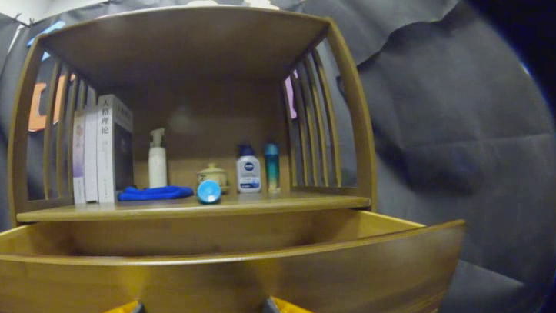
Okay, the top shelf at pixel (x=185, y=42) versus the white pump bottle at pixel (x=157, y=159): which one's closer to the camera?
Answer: top shelf
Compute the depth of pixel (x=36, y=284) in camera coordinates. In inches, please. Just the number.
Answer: 3.1
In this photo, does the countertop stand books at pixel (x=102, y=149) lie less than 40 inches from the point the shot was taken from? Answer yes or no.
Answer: yes
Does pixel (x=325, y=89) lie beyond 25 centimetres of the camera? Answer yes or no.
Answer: yes
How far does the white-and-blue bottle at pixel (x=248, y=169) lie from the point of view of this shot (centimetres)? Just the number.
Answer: 61.8
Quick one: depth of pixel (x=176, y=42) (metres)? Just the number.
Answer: 0.433
